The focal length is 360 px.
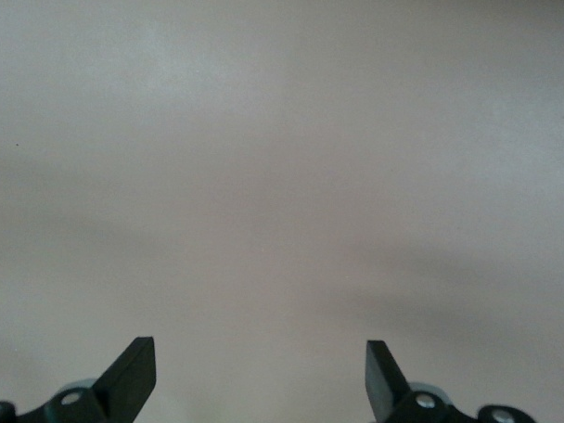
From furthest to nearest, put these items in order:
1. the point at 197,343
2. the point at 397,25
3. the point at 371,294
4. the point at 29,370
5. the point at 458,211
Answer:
the point at 29,370 → the point at 197,343 → the point at 371,294 → the point at 458,211 → the point at 397,25

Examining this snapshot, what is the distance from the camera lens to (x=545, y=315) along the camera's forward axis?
52.5cm

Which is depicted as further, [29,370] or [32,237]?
[29,370]

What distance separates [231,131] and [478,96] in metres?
0.341

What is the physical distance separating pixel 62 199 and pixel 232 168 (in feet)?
0.897

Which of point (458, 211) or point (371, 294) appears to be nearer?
point (458, 211)

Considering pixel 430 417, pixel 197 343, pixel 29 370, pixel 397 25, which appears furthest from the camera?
pixel 29 370

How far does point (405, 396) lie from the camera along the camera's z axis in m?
0.108

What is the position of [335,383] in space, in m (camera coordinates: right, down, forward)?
(0.087, 0.280, 0.576)

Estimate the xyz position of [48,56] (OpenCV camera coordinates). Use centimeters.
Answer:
(-33.4, -22.3, 51.8)

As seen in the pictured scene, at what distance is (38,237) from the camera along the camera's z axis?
1.878 feet

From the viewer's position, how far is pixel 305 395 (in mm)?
585

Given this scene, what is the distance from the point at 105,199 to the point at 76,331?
9.33 inches

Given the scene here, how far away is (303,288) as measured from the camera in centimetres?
55.0

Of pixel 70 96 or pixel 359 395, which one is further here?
pixel 359 395

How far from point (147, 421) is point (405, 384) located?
0.659 meters

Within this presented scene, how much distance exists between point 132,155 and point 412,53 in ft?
1.376

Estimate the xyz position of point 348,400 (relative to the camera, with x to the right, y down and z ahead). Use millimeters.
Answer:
(109, 310, 580)

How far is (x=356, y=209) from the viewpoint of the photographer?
52.1cm

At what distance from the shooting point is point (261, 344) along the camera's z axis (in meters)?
0.575

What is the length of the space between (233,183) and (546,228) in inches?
17.92

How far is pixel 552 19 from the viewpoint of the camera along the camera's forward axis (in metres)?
0.454

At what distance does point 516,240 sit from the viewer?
20.04 inches
